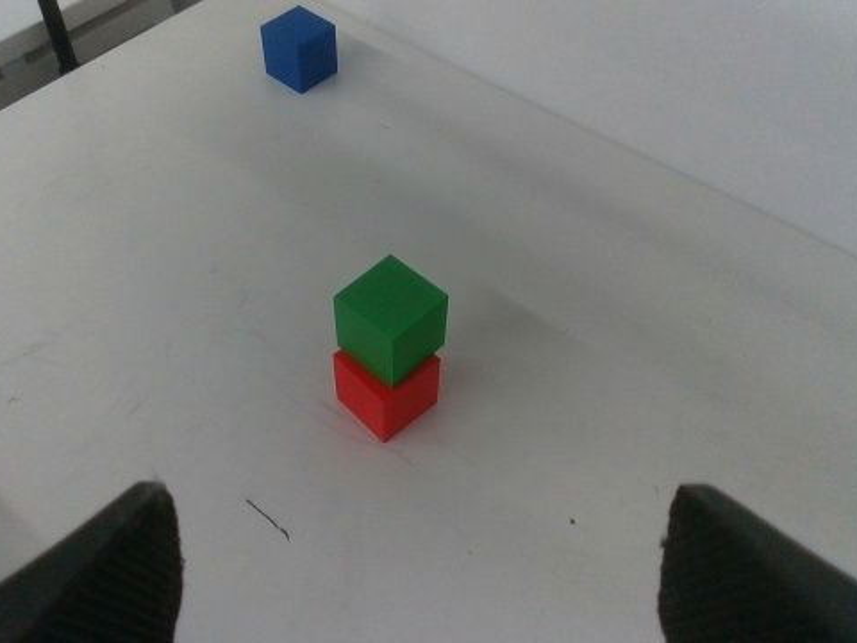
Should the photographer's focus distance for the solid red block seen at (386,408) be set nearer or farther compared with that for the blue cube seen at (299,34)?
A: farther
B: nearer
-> B
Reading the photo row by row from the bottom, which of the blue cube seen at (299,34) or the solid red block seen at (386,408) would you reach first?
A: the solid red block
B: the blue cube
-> A
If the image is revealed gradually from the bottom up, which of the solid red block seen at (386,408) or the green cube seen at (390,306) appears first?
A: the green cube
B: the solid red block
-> B
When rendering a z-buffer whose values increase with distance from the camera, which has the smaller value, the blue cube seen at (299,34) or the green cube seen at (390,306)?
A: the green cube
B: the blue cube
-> A
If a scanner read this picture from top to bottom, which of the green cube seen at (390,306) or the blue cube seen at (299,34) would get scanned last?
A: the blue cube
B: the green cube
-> B
